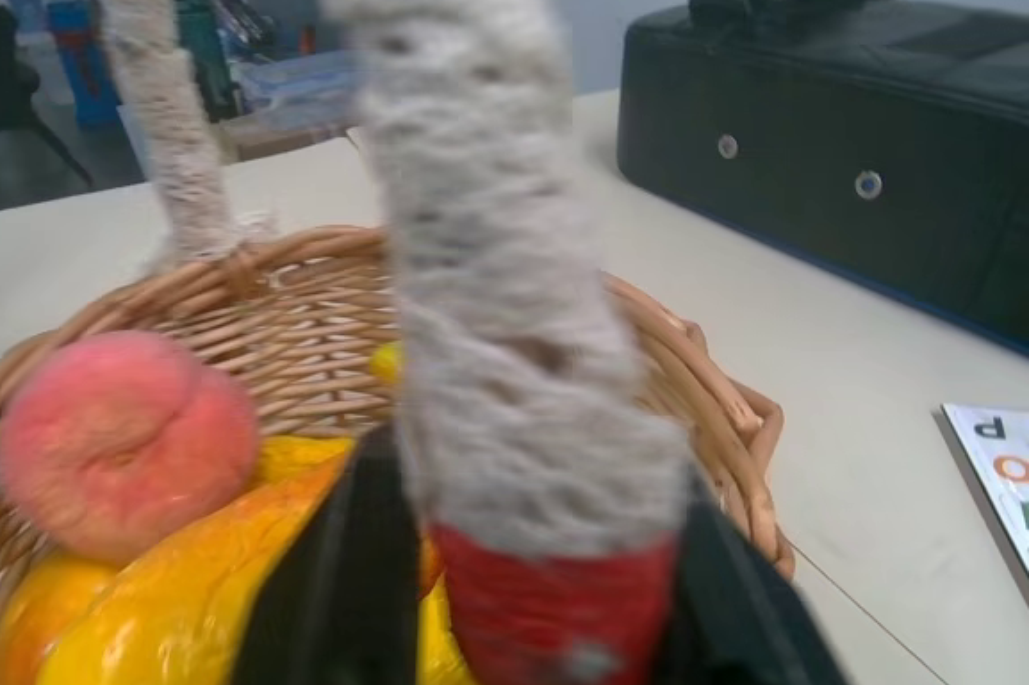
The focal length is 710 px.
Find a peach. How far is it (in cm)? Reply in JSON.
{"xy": [127, 439], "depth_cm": 16.4}
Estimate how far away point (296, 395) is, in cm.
24.2
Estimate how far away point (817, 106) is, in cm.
37.3
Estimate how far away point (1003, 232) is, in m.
0.32
